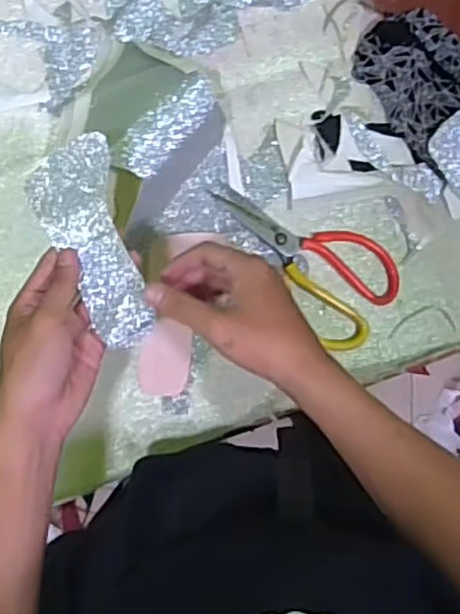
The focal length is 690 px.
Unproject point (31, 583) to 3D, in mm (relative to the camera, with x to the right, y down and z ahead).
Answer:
(-125, 170, 445)

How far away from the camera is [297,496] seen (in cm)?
49.2

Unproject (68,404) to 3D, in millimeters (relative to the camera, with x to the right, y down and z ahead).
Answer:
(-116, 69, 496)

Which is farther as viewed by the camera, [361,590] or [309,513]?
[309,513]

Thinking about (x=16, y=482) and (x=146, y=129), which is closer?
(x=16, y=482)

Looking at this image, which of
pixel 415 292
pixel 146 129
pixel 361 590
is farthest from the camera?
pixel 415 292

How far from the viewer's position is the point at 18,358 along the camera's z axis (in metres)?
0.473

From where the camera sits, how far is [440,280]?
0.734 m

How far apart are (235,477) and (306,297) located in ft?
0.730

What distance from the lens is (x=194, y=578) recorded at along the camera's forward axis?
0.434m

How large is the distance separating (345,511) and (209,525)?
9.2 cm

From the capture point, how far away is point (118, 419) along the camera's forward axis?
681 millimetres

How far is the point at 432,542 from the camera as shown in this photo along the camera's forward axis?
444 mm

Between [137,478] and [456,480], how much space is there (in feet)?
0.862

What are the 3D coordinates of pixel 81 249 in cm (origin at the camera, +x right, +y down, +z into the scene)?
(-11.4, -4.4, 51.9)

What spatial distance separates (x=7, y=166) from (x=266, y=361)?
350mm

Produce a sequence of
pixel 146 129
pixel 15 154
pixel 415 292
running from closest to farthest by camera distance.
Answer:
pixel 146 129 < pixel 15 154 < pixel 415 292

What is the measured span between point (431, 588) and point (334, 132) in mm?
440

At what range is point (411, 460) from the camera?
463mm

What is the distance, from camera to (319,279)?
0.712 meters

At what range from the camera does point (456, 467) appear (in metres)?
0.458

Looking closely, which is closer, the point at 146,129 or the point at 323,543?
the point at 323,543

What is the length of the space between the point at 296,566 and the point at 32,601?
16.5 cm
